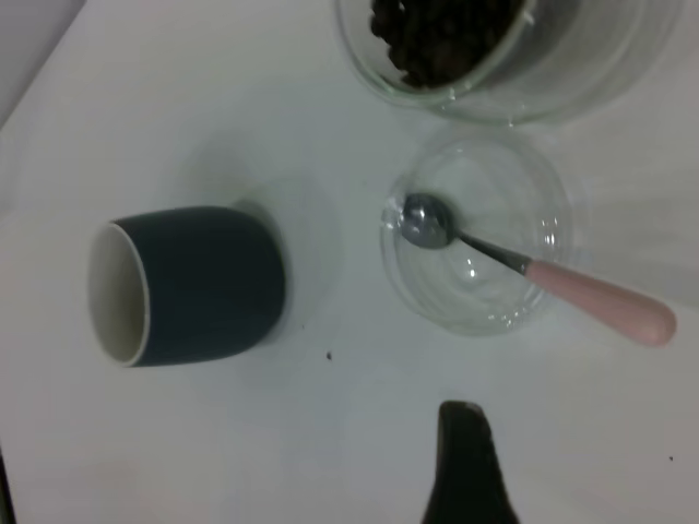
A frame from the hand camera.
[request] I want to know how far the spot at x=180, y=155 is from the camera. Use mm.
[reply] 470
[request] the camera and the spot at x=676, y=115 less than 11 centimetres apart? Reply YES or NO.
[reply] NO
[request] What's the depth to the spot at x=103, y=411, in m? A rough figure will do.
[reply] 0.61
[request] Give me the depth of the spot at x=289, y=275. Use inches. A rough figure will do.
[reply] 16
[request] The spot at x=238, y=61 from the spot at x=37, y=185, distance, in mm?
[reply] 354
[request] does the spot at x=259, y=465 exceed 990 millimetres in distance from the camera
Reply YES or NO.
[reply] NO
